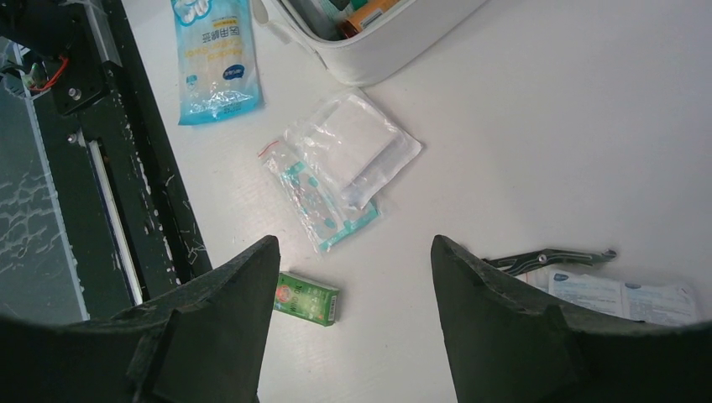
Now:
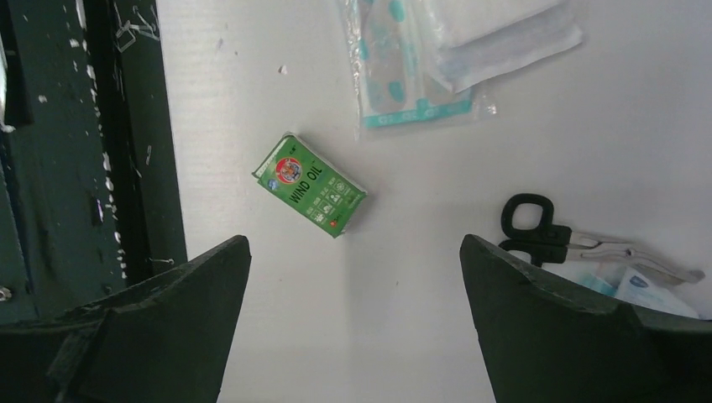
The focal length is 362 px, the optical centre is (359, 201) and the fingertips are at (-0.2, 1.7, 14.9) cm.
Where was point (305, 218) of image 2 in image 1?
[303, 319]
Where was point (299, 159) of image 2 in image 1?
[287, 284]
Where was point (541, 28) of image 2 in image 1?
[395, 152]
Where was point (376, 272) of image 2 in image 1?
[365, 342]
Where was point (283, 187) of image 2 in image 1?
[284, 305]
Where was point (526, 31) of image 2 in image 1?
[386, 157]
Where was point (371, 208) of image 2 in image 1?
[345, 299]
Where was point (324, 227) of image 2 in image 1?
[316, 321]
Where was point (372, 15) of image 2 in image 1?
[301, 189]
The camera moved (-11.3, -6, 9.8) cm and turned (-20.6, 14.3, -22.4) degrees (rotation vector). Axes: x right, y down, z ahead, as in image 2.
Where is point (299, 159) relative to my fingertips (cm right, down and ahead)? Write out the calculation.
Match in image 1: (287, 284)
Lens distortion: small
Without the rotation = (287, 284) rotated by (20.6, -14.3, 22.4) degrees = (185, 101)
Parallax in x = 185 - 299 = -114 px
Pixels from centre = 185 - 359 = -174 px
Depth = (focal length × move right - pixels from centre × move ahead) / parallax = (362 × (-11.3) - (-174) × 9.8) / (-114) = (-4090.6 - (-1705.2)) / (-114) = -2385.4 / (-114) = 20.9 cm
Right of the camera = (x - centre x) × depth / focal length = (299 - 359) × 20.9 / 362 = -3.5 cm
Down from the camera = (y - centre y) × depth / focal length = (159 - 201) × 20.9 / 362 = -2.4 cm
From the fingertips = (right, down, depth) - fingertips = (-3.5, -2.4, 20.9) - (-0.2, 1.7, 14.9) = (-3.3, -4.1, 6.0) cm
Is that point where the fingertips would close? no
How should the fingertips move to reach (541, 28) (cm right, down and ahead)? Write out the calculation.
Match in image 1: (395, 152)
Lens distortion: small
Without the rotation = (395, 152) rotated by (20.6, -14.3, 22.4) degrees = (350, 11)
Parallax in x = 350 - 541 = -191 px
Pixels from centre = 350 - 359 = -9 px
Depth = (focal length × move right - pixels from centre × move ahead) / parallax = (362 × (-11.3) - (-9) × 9.8) / (-191) = (-4090.6 - (-88.2)) / (-191) = -4002.4 / (-191) = 21.0 cm
Right of the camera = (x - centre x) × depth / focal length = (541 - 359) × 21.0 / 362 = 10.6 cm
Down from the camera = (y - centre y) × depth / focal length = (28 - 201) × 21.0 / 362 = -10.0 cm
From the fingertips = (right, down, depth) - fingertips = (10.6, -10.0, 21.0) - (-0.2, 1.7, 14.9) = (10.8, -11.7, 6.1) cm
Is that point where the fingertips would close? no
